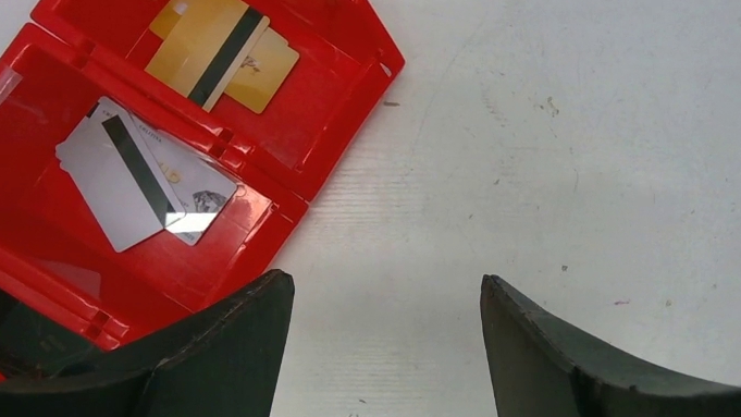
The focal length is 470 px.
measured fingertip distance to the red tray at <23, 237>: 26.1 cm
